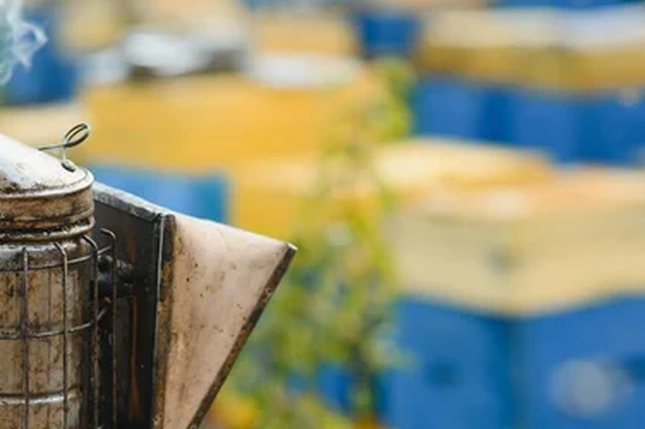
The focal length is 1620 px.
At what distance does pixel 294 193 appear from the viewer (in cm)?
578

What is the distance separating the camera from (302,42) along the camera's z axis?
12079mm

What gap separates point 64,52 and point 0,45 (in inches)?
337

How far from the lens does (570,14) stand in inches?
524

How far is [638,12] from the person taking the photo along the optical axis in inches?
491

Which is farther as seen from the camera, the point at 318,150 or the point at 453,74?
the point at 453,74

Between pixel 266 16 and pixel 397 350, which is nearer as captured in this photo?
pixel 397 350

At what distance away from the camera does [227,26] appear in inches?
413

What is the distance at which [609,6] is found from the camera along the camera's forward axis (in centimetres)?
1478

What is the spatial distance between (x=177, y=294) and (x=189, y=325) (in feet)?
0.18

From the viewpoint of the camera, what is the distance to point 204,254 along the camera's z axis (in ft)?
8.11

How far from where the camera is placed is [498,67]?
1081cm

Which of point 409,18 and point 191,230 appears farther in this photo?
point 409,18

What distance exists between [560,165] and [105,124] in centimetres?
397

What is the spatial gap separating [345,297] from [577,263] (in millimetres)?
758

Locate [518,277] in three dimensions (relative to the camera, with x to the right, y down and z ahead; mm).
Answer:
(623, 199, 5158)

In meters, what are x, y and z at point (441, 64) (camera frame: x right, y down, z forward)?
(0.83, -1.05, 11.35)

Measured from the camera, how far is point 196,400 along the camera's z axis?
248cm

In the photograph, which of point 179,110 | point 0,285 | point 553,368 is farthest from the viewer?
point 179,110

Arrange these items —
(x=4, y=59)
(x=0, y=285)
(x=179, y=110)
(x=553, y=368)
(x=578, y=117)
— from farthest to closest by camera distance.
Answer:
(x=578, y=117) → (x=179, y=110) → (x=553, y=368) → (x=4, y=59) → (x=0, y=285)

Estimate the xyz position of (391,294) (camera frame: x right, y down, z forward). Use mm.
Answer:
(218, 250, 5090)

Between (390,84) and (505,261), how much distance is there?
67 cm

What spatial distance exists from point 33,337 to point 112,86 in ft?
16.6
